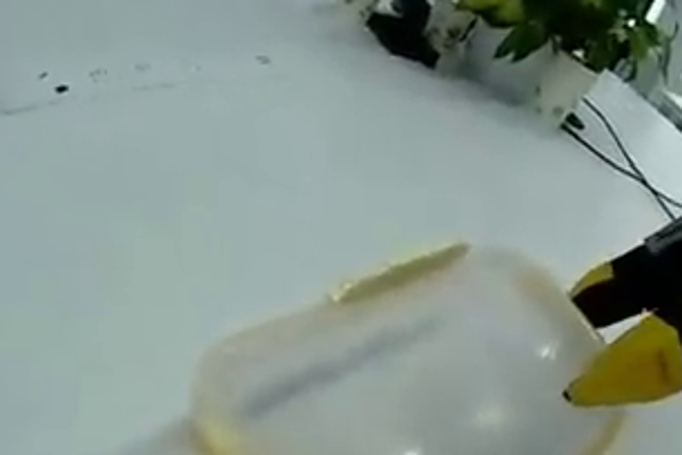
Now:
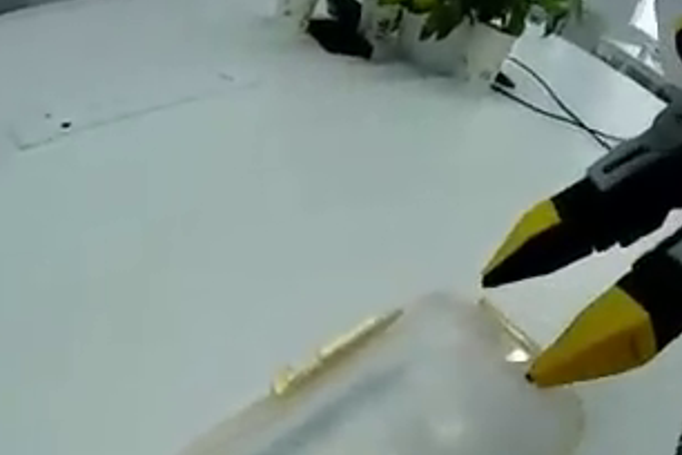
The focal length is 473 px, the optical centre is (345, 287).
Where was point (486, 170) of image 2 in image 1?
[554, 227]
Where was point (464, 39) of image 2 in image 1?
[542, 66]
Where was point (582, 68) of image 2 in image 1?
[642, 116]
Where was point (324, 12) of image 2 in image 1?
[388, 7]
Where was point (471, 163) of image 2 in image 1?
[538, 216]
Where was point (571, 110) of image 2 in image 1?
[638, 167]
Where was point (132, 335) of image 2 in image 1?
[86, 408]
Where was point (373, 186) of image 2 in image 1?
[427, 230]
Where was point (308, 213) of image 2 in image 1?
[345, 257]
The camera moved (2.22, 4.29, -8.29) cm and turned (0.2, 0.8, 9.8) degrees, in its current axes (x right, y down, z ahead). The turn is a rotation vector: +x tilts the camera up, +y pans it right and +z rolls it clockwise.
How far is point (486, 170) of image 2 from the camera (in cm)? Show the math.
In image 1: (554, 227)
Lens distortion: too large to triangulate
Depth: about 50.4 cm
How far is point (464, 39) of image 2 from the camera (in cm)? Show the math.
In image 1: (542, 66)
Lens distortion: too large to triangulate
Depth: about 64.7 cm
